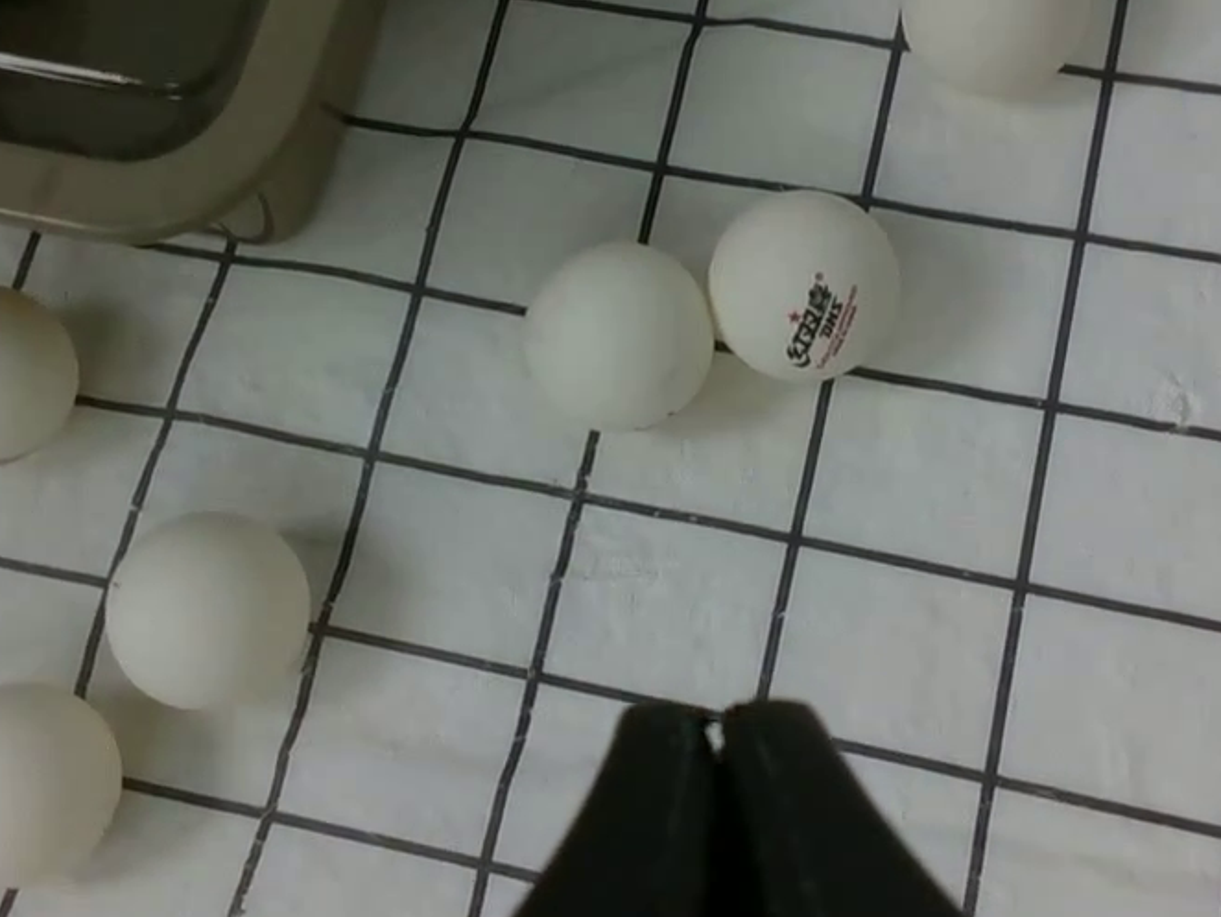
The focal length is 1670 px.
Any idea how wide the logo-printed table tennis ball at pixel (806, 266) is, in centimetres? 3.8 cm
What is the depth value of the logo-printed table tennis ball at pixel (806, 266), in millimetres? 331 mm
